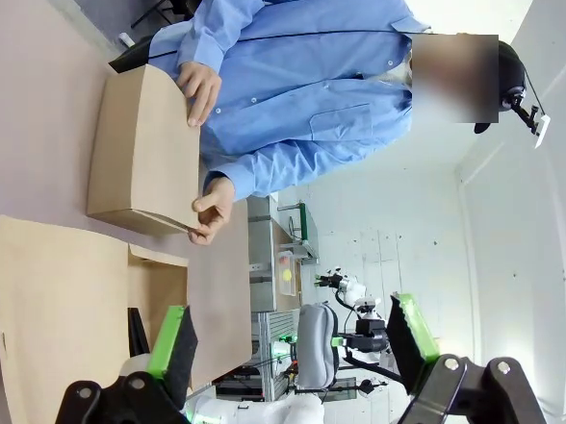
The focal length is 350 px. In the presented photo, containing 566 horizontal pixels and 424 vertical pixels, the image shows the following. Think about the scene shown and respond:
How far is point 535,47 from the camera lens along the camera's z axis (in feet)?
6.010

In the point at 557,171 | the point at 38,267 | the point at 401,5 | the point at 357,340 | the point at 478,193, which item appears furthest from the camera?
the point at 478,193

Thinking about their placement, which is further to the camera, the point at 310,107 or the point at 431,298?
the point at 431,298

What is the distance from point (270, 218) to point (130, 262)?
1632 mm

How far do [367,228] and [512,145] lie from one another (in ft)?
5.563

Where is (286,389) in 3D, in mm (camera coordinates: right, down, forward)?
(30, 1264, 2262)

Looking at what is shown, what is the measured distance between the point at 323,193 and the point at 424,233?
3.836 ft

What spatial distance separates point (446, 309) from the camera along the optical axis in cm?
320.4

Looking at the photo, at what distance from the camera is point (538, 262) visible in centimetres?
214.6

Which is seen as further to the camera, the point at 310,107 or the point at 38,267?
the point at 310,107

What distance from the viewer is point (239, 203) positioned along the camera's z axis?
1.205 meters

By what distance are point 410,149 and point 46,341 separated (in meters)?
3.570

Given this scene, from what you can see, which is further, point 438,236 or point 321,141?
point 438,236

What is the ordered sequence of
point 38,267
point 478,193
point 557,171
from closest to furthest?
1. point 38,267
2. point 557,171
3. point 478,193

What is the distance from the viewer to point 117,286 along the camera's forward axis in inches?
15.53

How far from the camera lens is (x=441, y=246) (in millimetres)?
3395

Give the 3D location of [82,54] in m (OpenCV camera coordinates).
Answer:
(-0.316, -0.253, 0.450)

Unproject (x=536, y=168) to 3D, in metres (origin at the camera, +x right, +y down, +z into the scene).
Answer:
(1.913, -0.336, 2.131)

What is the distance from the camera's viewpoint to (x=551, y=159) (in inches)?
75.97

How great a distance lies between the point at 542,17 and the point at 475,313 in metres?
2.824

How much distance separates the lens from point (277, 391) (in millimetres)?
2069

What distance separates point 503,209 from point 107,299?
318.1 centimetres

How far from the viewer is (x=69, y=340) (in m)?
0.295
